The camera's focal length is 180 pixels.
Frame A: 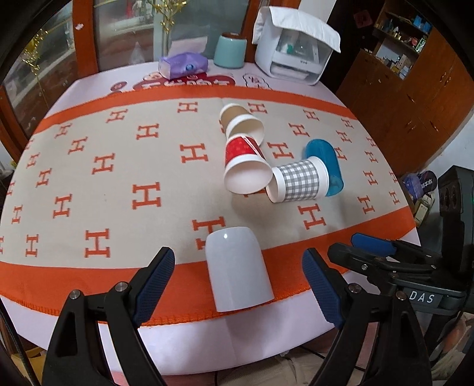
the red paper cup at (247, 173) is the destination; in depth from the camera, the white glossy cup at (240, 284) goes farther
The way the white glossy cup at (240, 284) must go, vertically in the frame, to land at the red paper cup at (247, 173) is up.
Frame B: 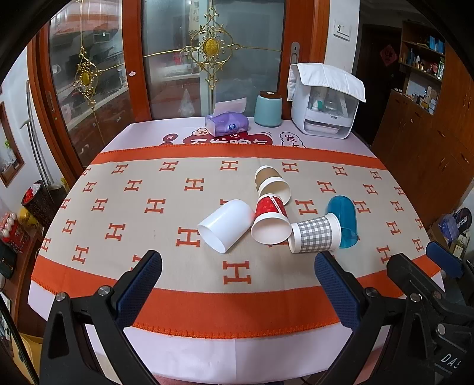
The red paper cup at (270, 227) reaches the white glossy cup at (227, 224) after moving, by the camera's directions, 7.3 cm to the left, 0.8 cm up and 1.0 cm back.
